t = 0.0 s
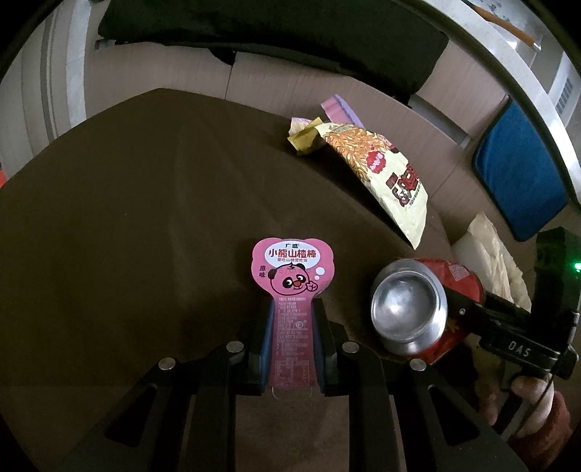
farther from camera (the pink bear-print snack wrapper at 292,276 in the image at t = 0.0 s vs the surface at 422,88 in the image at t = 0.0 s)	The surface at 422,88 in the image at t = 0.0 s.
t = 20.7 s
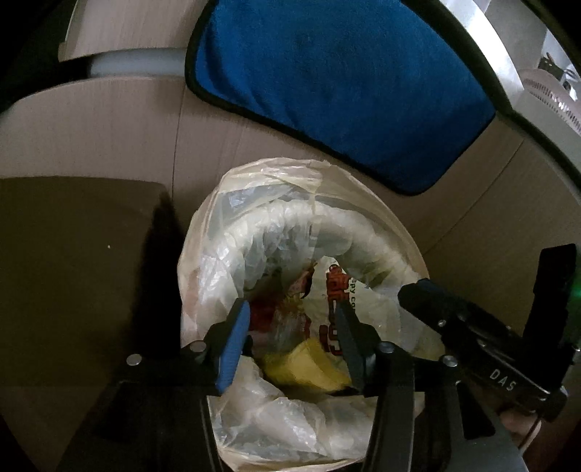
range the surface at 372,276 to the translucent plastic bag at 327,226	78 millimetres.
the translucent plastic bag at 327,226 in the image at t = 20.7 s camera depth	233 millimetres.
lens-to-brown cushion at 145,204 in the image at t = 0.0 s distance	143 millimetres.
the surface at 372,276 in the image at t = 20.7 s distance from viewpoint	240 millimetres.
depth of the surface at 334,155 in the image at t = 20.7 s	236 millimetres.
